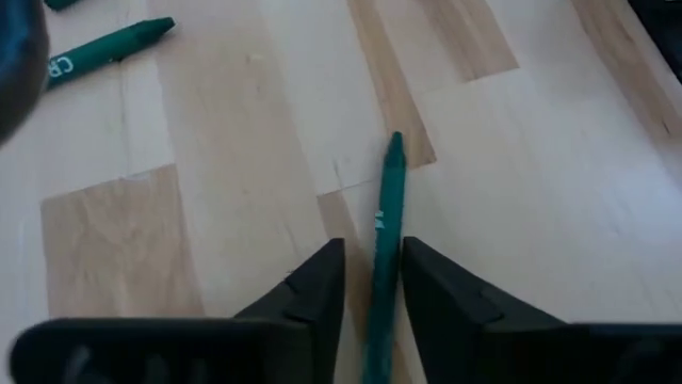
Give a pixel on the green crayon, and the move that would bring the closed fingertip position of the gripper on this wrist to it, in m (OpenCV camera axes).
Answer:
[382,257], offset (0.000, -0.003, -0.018)

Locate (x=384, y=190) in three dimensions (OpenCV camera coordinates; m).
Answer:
(0.011, -0.001, 0.096)

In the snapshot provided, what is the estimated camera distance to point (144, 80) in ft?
0.352

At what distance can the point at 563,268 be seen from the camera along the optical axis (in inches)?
3.67

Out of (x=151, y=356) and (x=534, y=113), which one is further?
(x=534, y=113)

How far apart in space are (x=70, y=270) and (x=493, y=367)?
0.109m

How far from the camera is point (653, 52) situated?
108 millimetres

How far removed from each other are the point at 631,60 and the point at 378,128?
3.27 inches

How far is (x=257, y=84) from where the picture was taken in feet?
0.350

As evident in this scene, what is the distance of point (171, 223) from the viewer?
0.323 feet

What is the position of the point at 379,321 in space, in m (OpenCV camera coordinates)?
(0.009, 0.032, 0.089)

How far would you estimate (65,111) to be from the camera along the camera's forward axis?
0.106 metres

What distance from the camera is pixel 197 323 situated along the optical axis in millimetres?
36

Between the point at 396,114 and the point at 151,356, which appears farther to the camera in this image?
the point at 396,114

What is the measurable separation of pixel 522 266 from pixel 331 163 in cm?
6.0

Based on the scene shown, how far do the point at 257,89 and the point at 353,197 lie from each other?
4.5 centimetres

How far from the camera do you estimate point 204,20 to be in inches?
4.39
